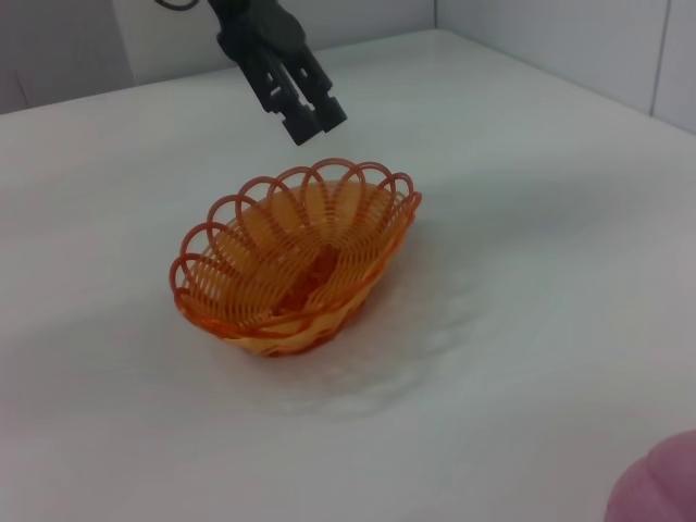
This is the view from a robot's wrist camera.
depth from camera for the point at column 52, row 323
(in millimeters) The camera is 388 millimeters from the point at column 52, row 323.
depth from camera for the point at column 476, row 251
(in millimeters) The camera is 411 millimeters from the point at column 476, row 251.
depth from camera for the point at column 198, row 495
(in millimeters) The camera is 275 millimeters from the point at column 198, row 495.
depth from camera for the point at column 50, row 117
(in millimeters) The camera is 699 millimeters from the point at column 50, row 117.
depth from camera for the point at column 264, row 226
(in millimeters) The camera is 395 millimeters from the point at column 264, row 226.
